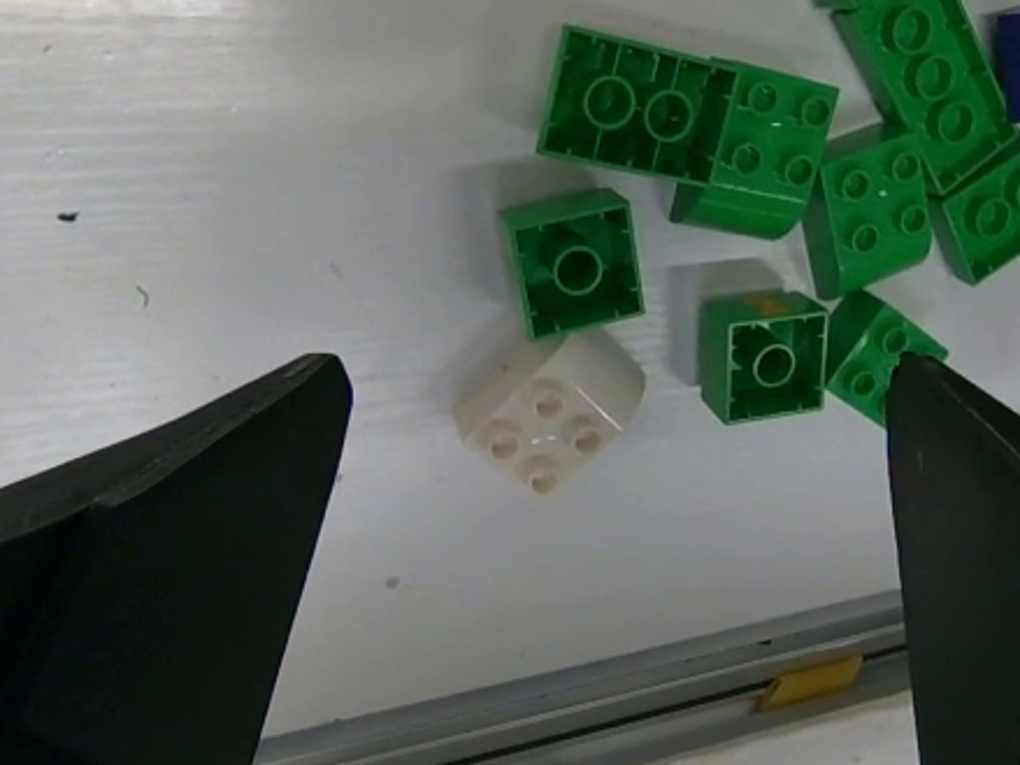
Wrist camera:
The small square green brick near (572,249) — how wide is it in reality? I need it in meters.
0.031 m or so.
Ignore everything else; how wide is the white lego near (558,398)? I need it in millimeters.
Maybe 47 mm.
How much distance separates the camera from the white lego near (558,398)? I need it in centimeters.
The camera is 24.3 cm from the white lego near (558,398).
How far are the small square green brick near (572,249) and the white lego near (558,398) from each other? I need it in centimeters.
Estimated: 4.1 cm.
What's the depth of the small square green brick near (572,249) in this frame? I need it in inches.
9.1 in.
